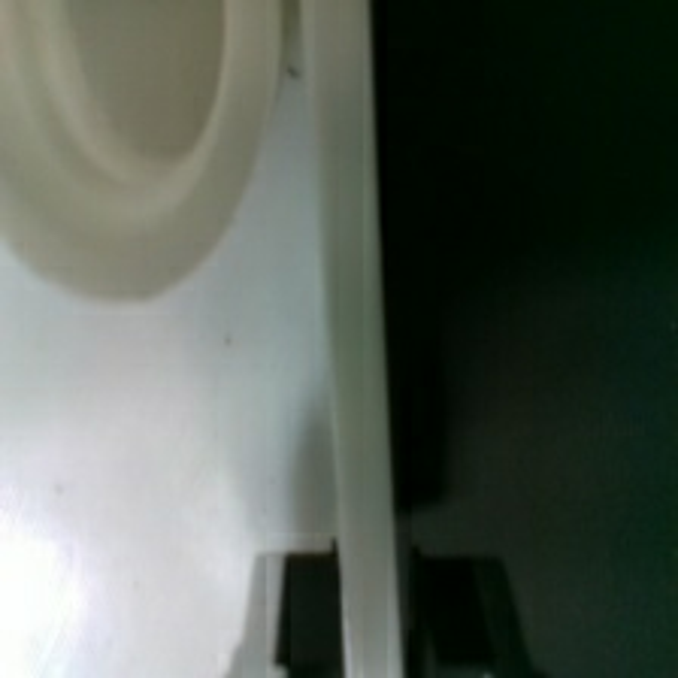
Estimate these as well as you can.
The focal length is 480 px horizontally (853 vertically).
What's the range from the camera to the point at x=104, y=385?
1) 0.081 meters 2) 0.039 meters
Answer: 1) 0.081 meters
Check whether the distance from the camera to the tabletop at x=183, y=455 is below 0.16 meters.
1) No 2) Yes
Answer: 2) Yes
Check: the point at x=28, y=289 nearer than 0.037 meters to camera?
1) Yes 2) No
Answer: 2) No
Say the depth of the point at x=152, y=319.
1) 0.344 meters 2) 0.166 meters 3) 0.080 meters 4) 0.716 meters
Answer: 3) 0.080 meters
